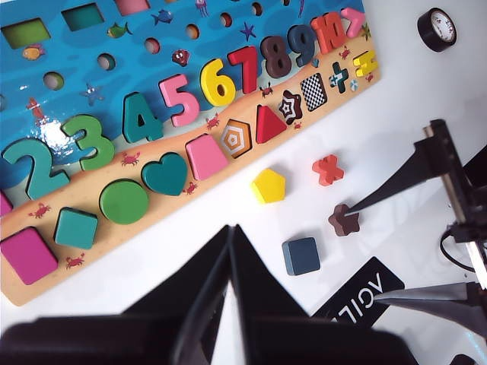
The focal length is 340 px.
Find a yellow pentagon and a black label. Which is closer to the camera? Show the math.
Yellow pentagon: pixel (268, 185), depth ≈ 33.3 cm
Black label: pixel (351, 306), depth ≈ 41.2 cm
Comparison: 33.3 < 41.2
Closer to the camera: yellow pentagon
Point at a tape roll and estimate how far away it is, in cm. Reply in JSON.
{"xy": [437, 30], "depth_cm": 50.8}
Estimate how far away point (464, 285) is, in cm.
27.1
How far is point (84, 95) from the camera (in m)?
0.25
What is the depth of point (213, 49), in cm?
30.2
